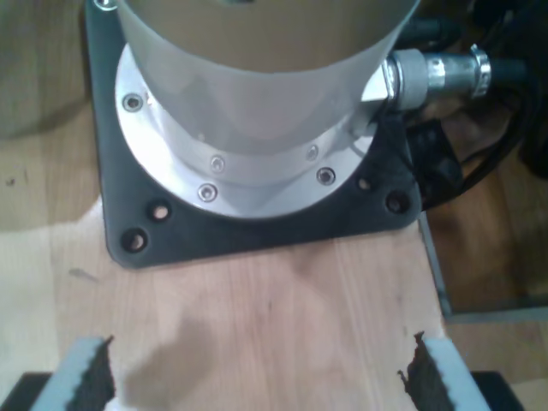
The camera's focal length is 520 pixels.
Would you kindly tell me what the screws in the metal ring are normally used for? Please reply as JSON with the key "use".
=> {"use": "fastening parts firmly together"}
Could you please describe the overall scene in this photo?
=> A shiny, pale cylindrical base with a round metal flange is mounted on a dark plate with rounded corners, resting on a light wooden surface. A metal connector with a dark cable is attached at its right side. The tips of two gripper fingers show at the bottom corners of the view.
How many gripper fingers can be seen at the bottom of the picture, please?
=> Two
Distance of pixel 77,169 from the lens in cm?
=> about 24.2 cm
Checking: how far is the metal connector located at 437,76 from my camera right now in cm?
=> about 22.1 cm
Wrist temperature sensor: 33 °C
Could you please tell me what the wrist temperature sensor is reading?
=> The wrist temperature sensor is reading 33 °C.
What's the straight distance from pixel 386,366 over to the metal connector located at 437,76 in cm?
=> about 12.7 cm
